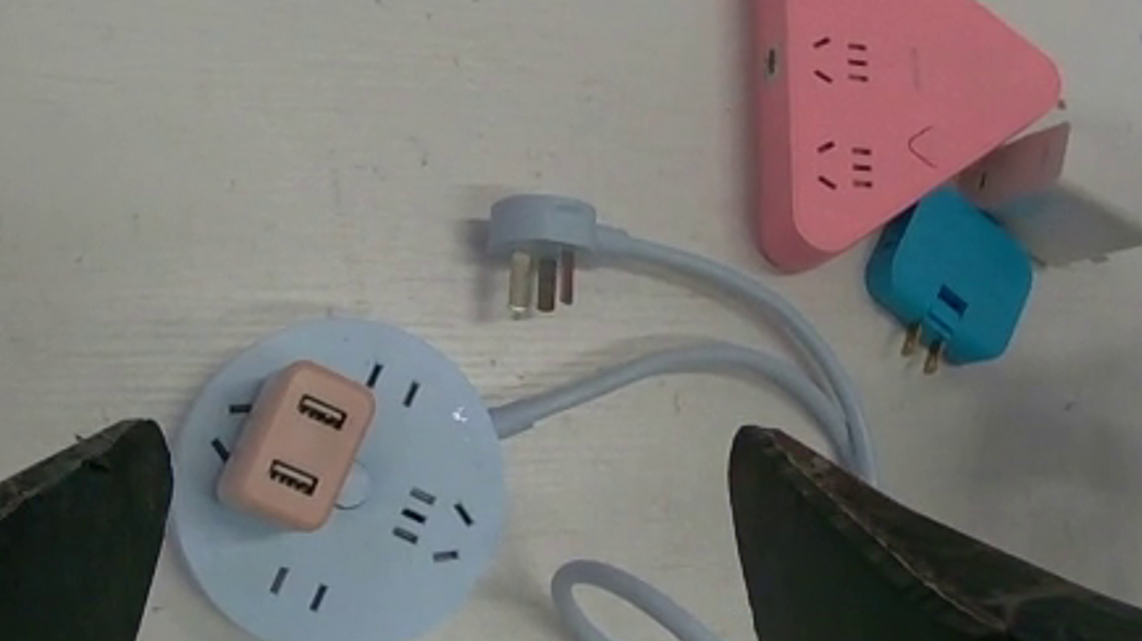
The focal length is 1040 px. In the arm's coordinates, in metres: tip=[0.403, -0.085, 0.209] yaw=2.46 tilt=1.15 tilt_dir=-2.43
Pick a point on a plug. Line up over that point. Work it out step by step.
Plug: pixel (949, 269)
Spot straight below the gripper: (293, 499)
Gap right in the picture ≈ 0.269 m
Gap up in the picture ≈ 0.102 m
Picture right, in the arm's axes = (cos(yaw), sin(yaw)) = (cos(2.46), sin(2.46)) = (-0.777, 0.630)
Picture up, in the arm's axes = (-sin(yaw), cos(yaw)) = (-0.630, -0.777)
Move = gap right × picture right + gap up × picture up = 0.269 × (-0.777, 0.630) + 0.102 × (-0.630, -0.777) = (-0.273, 0.090) m
New position = tip + move = (0.403, -0.085) + (-0.273, 0.090) = (0.130, 0.005) m
Distance to move = √((-0.273)² + 0.090²) = 0.287 m
Already lined up (within 0.02 m)? 0.287 ≥ 0.02, so no
